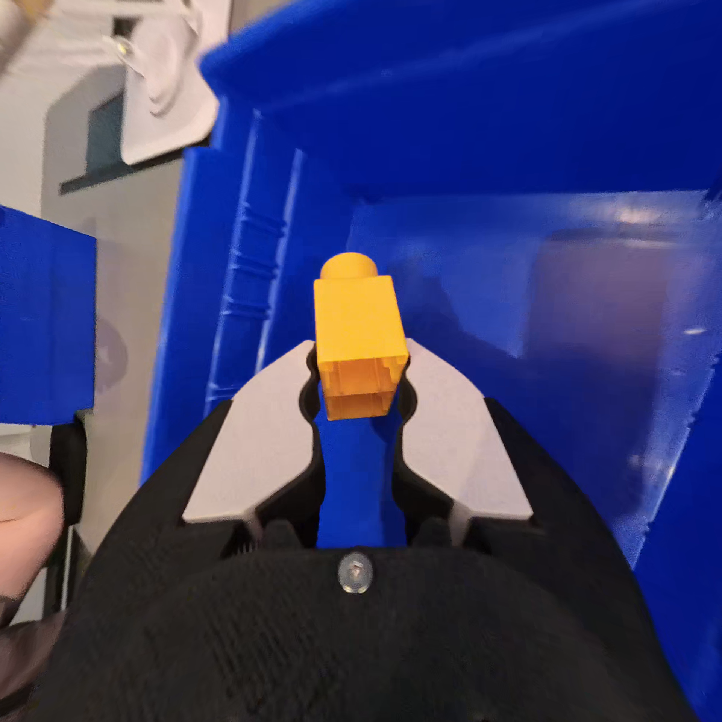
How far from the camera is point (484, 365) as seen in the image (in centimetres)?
15.8

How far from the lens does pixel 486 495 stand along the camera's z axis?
0.219 ft

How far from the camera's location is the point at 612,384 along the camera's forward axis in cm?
12.9

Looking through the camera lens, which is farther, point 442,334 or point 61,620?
point 61,620

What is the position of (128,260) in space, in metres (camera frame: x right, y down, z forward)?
(-0.311, -0.135, 0.405)

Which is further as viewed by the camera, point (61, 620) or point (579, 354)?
point (61, 620)

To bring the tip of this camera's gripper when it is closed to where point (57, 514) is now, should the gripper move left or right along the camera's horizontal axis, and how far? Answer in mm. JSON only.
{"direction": "left", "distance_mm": 495}

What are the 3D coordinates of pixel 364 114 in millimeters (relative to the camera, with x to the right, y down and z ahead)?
(1, -102, 125)

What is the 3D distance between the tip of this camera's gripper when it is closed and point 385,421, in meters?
0.065

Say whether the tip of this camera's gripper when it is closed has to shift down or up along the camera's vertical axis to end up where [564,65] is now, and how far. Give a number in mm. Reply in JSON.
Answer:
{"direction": "up", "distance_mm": 77}

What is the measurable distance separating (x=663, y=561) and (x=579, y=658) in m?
0.107

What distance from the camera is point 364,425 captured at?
0.198 m

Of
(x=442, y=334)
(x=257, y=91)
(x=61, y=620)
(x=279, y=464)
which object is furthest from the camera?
(x=61, y=620)

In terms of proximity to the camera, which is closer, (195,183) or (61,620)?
(195,183)

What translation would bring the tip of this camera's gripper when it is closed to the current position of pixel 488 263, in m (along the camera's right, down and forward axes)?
(0.067, -0.044, 0.011)

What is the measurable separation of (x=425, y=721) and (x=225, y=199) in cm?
17.3

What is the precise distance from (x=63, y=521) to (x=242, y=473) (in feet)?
2.264

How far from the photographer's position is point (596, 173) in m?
0.122

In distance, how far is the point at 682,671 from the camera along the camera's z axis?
0.085 metres

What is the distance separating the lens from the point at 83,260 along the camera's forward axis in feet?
1.486

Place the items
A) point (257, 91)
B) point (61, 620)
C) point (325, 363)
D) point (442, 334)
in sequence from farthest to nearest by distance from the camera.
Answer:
point (61, 620), point (442, 334), point (257, 91), point (325, 363)

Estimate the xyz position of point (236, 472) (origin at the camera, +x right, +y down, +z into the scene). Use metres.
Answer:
(-0.029, 0.026, 0.071)

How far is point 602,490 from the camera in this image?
13.1 cm

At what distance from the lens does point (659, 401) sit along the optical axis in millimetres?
121

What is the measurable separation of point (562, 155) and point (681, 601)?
15.8 cm

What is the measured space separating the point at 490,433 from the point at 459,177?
130 millimetres

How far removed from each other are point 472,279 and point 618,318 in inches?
2.54
